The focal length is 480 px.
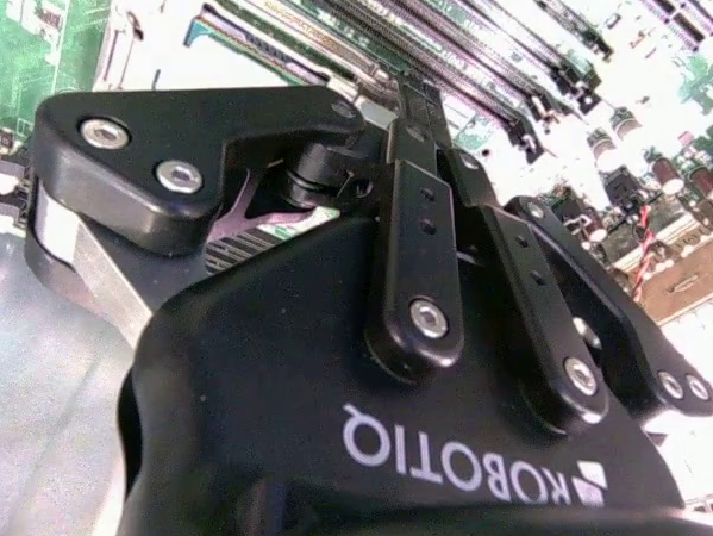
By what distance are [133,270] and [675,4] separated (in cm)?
14.3

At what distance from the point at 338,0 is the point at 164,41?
5.0 cm

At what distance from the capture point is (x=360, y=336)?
64 mm

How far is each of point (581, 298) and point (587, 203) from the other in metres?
0.090

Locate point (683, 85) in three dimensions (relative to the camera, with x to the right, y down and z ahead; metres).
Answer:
(0.101, -0.057, 0.143)

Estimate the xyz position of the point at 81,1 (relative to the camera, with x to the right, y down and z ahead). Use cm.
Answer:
(-7.7, -7.5, 13.1)

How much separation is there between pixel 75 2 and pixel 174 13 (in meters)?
0.031

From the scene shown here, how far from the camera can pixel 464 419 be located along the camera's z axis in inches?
2.41

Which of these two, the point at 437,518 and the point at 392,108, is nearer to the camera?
the point at 437,518

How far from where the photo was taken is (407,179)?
0.289 ft

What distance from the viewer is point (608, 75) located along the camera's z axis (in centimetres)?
13.8

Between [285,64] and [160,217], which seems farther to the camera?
[285,64]

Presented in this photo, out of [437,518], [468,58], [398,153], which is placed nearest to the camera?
[437,518]

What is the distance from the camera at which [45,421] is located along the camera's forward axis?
6.14 inches

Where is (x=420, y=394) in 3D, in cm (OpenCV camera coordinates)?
(0.8, 1.6, 6.1)

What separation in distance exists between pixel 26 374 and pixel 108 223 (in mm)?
125

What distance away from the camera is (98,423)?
164 millimetres

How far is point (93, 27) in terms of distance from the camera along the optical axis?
0.136 metres

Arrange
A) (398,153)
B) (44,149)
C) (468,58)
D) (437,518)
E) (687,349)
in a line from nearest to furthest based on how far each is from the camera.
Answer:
(437,518) < (44,149) < (398,153) < (468,58) < (687,349)

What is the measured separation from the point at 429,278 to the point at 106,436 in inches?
5.75

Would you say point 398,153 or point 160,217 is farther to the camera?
point 398,153

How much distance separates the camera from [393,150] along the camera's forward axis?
10.0 cm

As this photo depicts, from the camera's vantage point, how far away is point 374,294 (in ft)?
0.220
